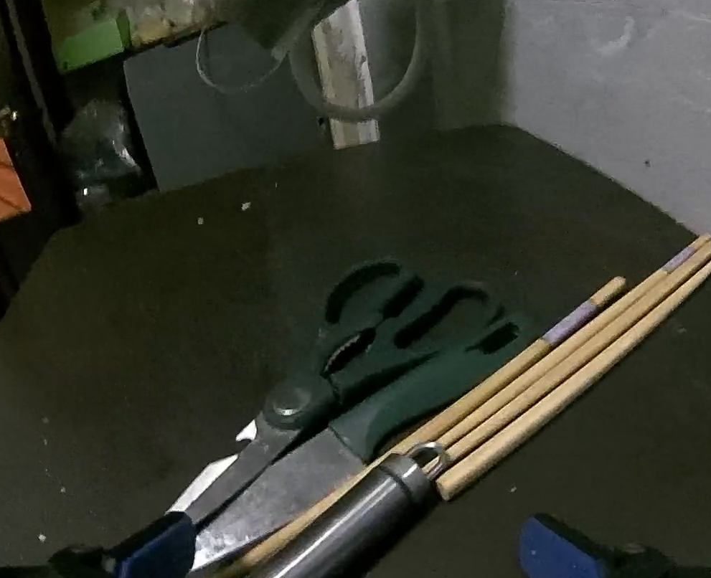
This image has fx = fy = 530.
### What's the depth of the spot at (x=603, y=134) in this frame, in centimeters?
37.6 centimeters

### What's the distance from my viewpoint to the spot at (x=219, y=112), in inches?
40.3 inches

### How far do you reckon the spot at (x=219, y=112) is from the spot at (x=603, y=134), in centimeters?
83.2 centimeters

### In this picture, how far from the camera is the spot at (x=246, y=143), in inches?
42.1 inches

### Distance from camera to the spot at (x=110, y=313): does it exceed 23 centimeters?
yes

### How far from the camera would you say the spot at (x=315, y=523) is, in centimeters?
14.8 centimeters

